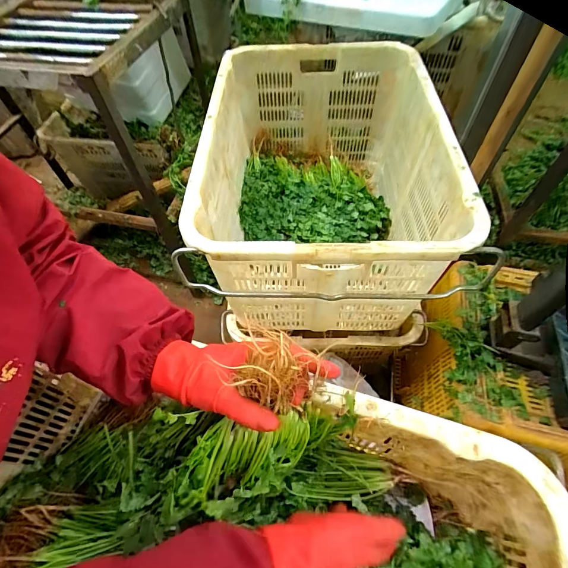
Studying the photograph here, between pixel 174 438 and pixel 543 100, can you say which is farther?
pixel 543 100

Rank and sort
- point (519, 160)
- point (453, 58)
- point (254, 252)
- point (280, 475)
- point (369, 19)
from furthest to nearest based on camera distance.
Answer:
point (519, 160) > point (453, 58) > point (369, 19) > point (254, 252) > point (280, 475)

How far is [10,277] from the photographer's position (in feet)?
0.719

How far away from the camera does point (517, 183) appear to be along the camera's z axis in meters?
1.521

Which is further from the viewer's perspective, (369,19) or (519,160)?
(519,160)

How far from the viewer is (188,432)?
1.196 feet

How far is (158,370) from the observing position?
316 millimetres

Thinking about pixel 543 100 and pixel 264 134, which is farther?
pixel 543 100

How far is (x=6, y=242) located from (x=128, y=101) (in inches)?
47.10

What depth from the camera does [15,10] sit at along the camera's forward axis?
2.799 feet

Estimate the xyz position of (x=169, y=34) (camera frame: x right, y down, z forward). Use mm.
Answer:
(-401, -870, 1165)

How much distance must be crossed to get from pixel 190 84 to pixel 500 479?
141.5cm

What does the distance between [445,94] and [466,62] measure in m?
0.101

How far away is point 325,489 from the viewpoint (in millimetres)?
450

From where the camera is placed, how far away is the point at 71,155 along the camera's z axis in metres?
1.299

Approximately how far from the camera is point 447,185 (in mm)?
608

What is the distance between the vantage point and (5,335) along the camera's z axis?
230 mm

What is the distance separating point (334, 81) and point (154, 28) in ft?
1.453

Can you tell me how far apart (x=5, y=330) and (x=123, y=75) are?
115.3 centimetres

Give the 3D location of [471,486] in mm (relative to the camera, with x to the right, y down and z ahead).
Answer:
(234, 253, 417)

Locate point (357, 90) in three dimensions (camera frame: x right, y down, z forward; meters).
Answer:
(0.196, -0.518, 0.894)

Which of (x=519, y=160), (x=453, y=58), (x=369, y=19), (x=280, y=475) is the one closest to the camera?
(x=280, y=475)

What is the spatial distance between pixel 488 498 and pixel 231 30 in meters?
1.765
